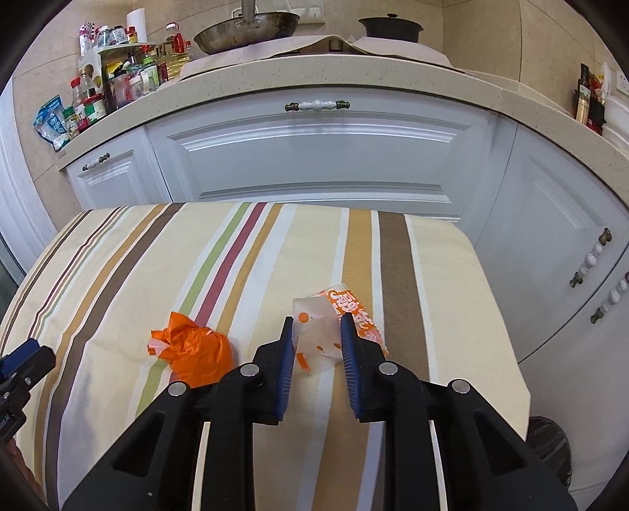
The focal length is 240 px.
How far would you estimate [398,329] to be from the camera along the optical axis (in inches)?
6.12

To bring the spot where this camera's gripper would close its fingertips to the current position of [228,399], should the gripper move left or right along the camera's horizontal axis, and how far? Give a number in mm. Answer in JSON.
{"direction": "left", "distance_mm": 28}

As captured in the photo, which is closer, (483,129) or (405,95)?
(405,95)

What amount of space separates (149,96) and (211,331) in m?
0.510

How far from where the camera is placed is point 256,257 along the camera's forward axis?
0.211m

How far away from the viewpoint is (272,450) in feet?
0.339

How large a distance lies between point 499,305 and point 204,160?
2.503ft

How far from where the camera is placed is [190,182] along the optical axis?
0.496m

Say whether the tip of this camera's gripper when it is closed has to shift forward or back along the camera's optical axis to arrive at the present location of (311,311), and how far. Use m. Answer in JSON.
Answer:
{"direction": "forward", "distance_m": 0.020}

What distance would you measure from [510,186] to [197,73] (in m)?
0.721

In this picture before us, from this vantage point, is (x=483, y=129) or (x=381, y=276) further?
(x=483, y=129)

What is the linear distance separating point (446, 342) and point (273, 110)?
0.456 metres

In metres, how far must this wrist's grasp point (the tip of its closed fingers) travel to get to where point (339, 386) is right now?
0.038

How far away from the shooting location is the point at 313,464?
9.7 cm

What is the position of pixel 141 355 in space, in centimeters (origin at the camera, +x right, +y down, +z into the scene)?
(-13.7, 7.0, 14.1)

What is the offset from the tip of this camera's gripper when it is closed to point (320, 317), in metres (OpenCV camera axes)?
(0.000, -0.004, 0.015)

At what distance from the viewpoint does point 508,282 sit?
1.375 ft

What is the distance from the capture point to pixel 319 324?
0.141 meters

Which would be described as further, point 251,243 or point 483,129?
point 483,129

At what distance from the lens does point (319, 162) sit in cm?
47.2

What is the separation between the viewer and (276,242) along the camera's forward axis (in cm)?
22.4

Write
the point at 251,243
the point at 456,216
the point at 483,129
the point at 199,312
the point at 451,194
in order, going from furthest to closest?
the point at 456,216
the point at 451,194
the point at 483,129
the point at 251,243
the point at 199,312

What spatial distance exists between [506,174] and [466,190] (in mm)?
131

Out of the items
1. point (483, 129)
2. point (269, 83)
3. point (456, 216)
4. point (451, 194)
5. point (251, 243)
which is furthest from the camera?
point (456, 216)

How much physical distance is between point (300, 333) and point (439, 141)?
1.640 ft

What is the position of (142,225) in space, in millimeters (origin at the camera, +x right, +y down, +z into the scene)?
(-245, -55, 268)

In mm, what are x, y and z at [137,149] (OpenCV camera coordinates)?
(-423, -271, 400)
